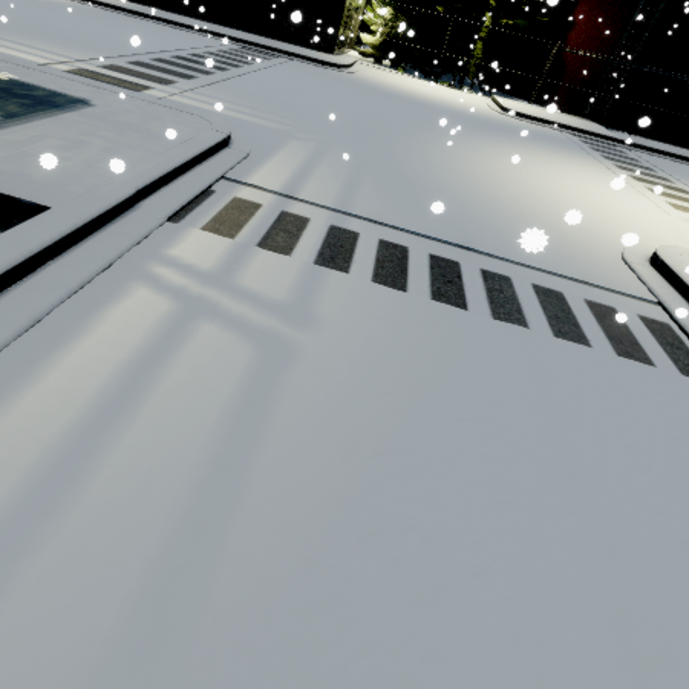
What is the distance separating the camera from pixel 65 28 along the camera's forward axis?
1429cm

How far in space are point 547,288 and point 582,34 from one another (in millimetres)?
26979

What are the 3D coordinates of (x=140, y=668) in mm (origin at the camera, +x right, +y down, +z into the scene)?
(-886, 1380, 2128)

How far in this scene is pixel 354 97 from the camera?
645 inches

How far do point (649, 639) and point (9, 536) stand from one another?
343 centimetres

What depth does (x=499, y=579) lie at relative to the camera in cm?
304

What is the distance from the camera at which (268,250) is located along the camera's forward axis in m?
5.60

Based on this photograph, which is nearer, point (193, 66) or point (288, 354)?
point (288, 354)

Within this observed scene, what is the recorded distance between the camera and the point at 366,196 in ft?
26.4

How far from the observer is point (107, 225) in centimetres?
483

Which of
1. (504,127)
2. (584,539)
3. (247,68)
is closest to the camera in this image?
(584,539)

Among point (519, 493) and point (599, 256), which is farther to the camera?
point (599, 256)

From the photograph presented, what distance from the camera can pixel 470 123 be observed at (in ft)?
57.9

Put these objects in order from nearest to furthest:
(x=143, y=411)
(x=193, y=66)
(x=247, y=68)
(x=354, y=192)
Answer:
(x=143, y=411)
(x=354, y=192)
(x=193, y=66)
(x=247, y=68)

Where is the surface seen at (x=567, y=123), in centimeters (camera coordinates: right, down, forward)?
(990, -1005, 2265)

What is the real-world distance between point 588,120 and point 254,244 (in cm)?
2706

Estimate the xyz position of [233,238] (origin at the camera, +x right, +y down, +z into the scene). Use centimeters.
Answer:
(-133, -127, 561)

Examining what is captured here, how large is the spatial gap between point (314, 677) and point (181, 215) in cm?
495

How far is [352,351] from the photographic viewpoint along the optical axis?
14.4 feet

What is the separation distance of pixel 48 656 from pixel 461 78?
1275 inches

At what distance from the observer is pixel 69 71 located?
10.0 m

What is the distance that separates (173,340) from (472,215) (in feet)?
21.0

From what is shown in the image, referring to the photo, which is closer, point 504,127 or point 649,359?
point 649,359
